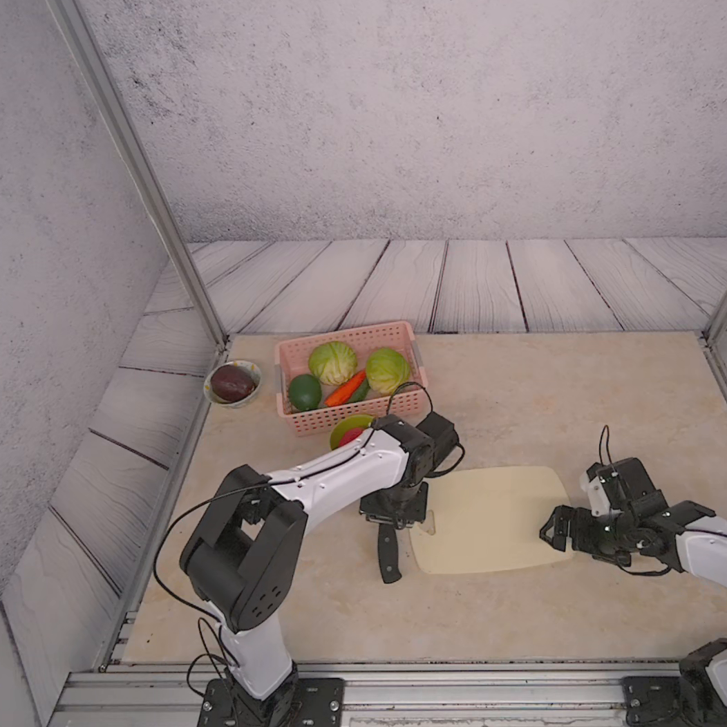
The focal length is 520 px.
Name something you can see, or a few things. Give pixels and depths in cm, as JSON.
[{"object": "green avocado", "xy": [304, 392], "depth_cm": 107.0}, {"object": "patterned ceramic cup", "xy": [231, 383], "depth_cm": 106.5}, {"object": "orange carrot", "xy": [347, 388], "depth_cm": 111.1}, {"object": "purple eggplant", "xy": [230, 383], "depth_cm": 106.8}]
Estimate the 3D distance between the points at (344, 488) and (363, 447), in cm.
6.4
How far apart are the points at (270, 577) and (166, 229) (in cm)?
81.8
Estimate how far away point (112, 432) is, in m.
0.846
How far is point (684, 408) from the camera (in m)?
1.099
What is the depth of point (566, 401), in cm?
111.6
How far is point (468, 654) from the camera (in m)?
0.799
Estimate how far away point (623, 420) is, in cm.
107.9
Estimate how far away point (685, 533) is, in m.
0.605
